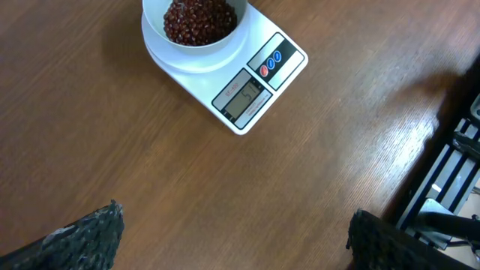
1. Give me the depth of the scale seen at (237, 78).
approximately 0.331 m
2. What about the display seen at (249, 93), within 0.5 m of the jaw tips?
yes
3. left/right distance from the fingertips to the scale seen at (237, 78)
left 0.004 m
